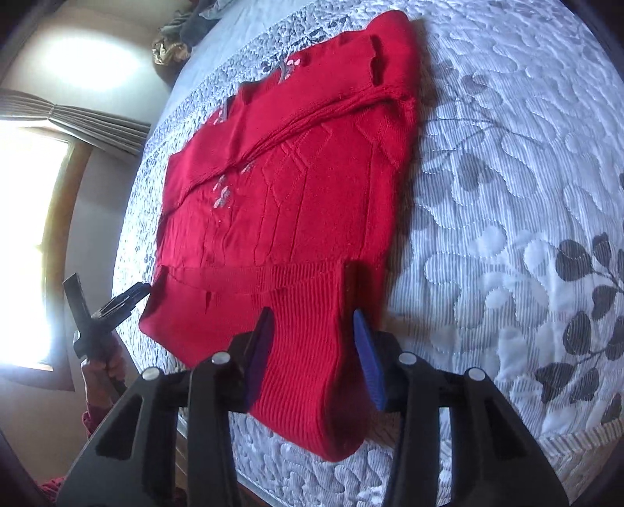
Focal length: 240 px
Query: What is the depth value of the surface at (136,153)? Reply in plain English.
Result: 1.028 m, roughly.
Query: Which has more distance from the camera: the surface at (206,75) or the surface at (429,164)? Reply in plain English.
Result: The surface at (206,75).
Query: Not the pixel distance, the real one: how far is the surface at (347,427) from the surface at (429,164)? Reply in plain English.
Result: Roughly 0.161 m in a straight line.
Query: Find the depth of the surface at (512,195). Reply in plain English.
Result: The depth is 0.091 m.
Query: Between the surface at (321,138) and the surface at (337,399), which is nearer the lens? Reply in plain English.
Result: Pretty sure it's the surface at (337,399).
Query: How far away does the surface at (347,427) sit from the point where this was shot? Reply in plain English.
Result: The depth is 0.107 m.
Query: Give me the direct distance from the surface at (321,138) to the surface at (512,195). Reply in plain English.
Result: Around 0.154 m.
